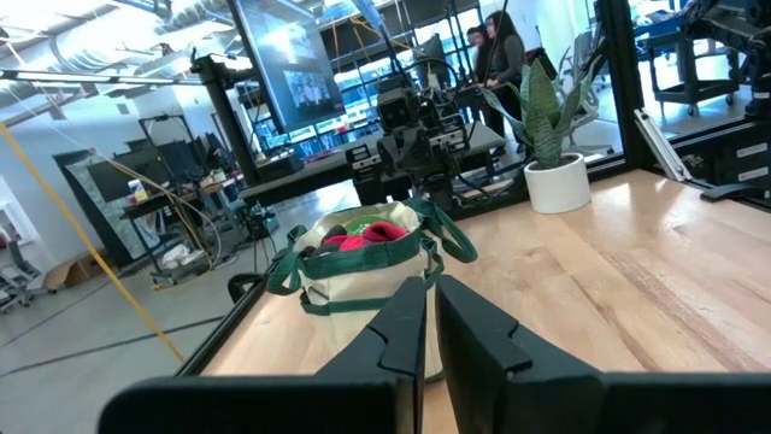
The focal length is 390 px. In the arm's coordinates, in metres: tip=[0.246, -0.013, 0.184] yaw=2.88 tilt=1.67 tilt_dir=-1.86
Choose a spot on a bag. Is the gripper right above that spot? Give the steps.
Bag: pixel (349, 281)
Going straight down, the gripper lands: below the picture
Error right in the picture ≈ -0.066 m
Error up in the picture ≈ 0.196 m
Picture right, in the arm's axes = (cos(yaw), sin(yaw)) = (cos(2.88), sin(2.88)) = (-0.966, 0.259)
Picture up, in the arm's axes = (-sin(yaw), cos(yaw)) = (-0.259, -0.966)
Move = error right × picture right + error up × picture up = -0.066 × (-0.966, 0.259) + 0.196 × (-0.259, -0.966) = (0.013, -0.206) m
New position = tip + move = (0.246, -0.013) + (0.013, -0.206) = (0.259, -0.219) m
Distance to move = √(0.013² + (-0.206)²) = 0.206 m
Lined up (within 0.02 m)? 0.206 ≥ 0.02, so no
